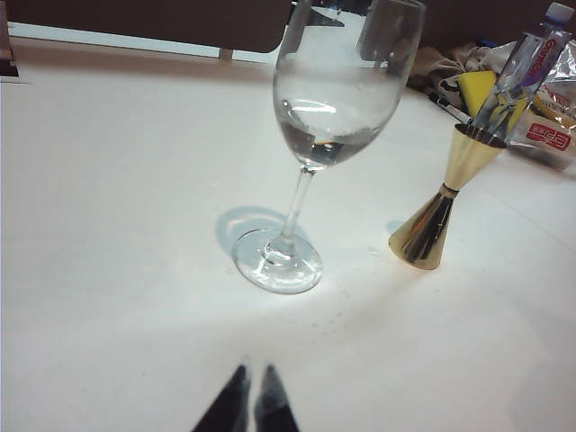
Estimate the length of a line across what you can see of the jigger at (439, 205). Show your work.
Actual span ≈ 13.0 cm
Endpoints: (408, 262), (483, 129)
Span in the image = √((483 - 408)² + (262 - 129)²) = 153 px
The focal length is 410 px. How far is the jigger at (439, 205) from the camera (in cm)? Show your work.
Depth = focal length × actual span / span in the image = 410 × 13.0 / 153 = 34.8 cm
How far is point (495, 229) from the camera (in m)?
0.479
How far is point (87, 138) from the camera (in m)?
0.397
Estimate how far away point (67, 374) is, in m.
0.214
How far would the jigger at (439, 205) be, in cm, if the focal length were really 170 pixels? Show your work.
Depth = focal length × actual span / span in the image = 170 × 13.0 / 153 = 14.4 cm
